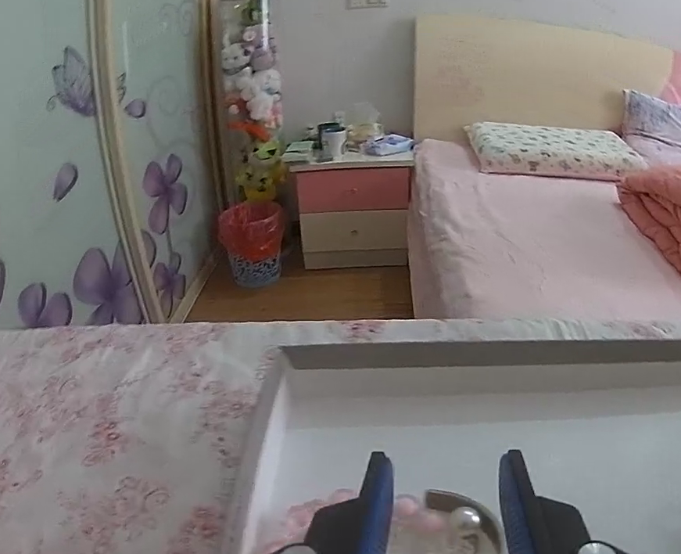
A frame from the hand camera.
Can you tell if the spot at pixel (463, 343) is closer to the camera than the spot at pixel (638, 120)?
yes

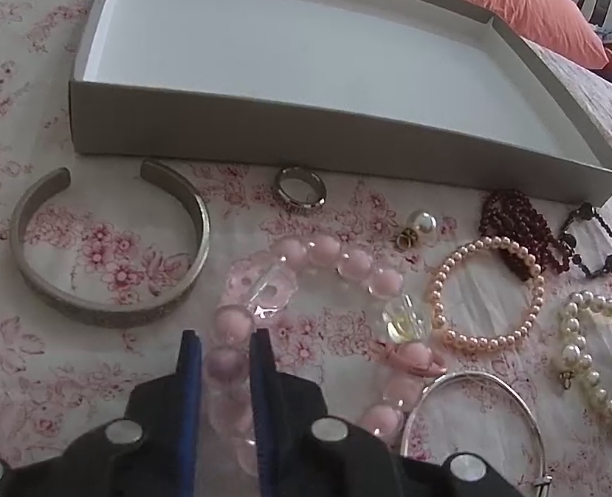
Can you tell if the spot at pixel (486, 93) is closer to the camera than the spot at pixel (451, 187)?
no

